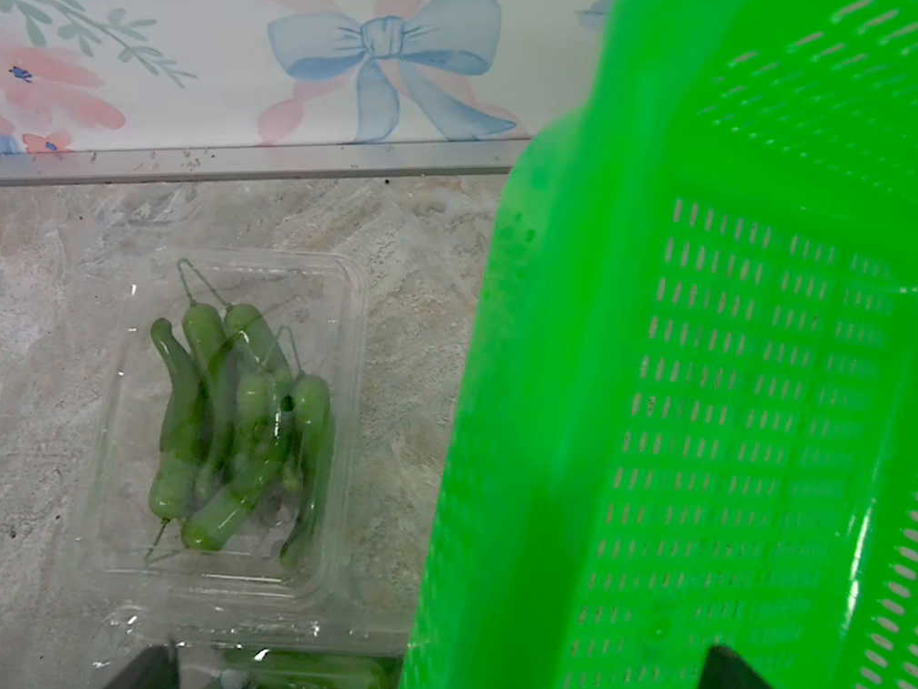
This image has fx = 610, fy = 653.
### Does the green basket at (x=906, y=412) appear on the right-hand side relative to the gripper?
Yes.

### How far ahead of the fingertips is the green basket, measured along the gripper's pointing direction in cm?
15.1 cm.

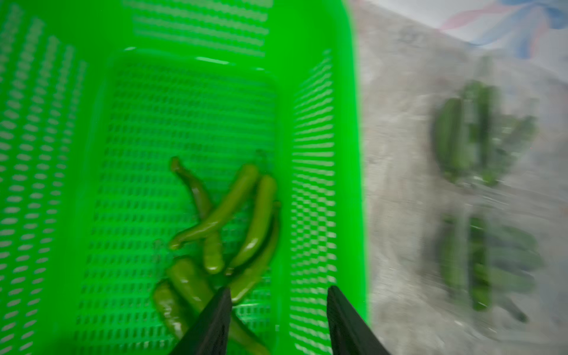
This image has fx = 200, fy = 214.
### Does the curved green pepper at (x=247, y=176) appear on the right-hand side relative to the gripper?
No.

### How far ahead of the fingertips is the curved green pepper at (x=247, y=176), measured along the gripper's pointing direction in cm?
11.1 cm.

